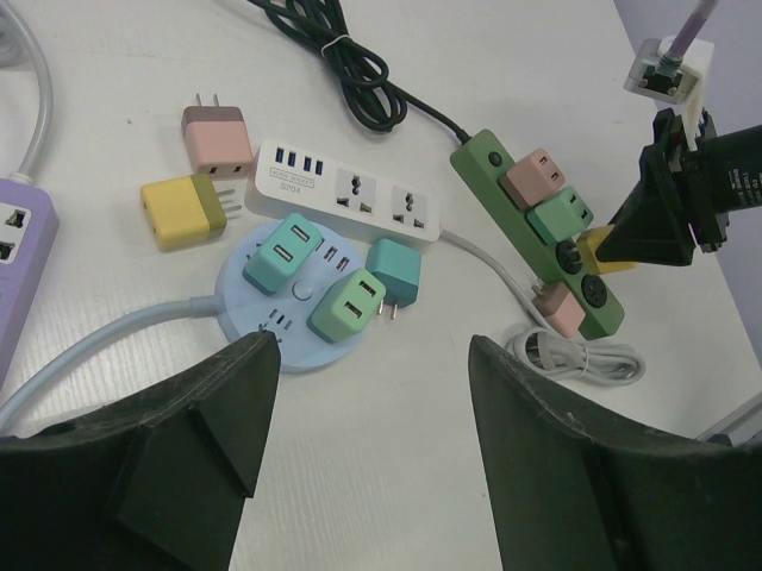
<question>On a slide of this picture viewed from its reverse side, which way from the green power strip is the yellow plug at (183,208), right or left?</question>
<answer>right</answer>
<question>To correct an aim that landed on the pink charger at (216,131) when the green power strip was the target, which way in the image should it move, left or right?</question>
<answer>right</answer>
<question>Measured horizontally, which side edge of the photo is a longer distance from the yellow plug: right or left?</question>
<answer>right</answer>
<question>If the arm on the image's left takes whichever of the two is further left, which does it take, the socket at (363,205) or the pink charger?</question>
<answer>the pink charger</answer>
<question>Suppose the yellow plug and the green power strip were shifted, keeping their distances from the camera, so it looked straight through both. Which would be in front, the green power strip or the yellow plug?</question>
<answer>the yellow plug</answer>
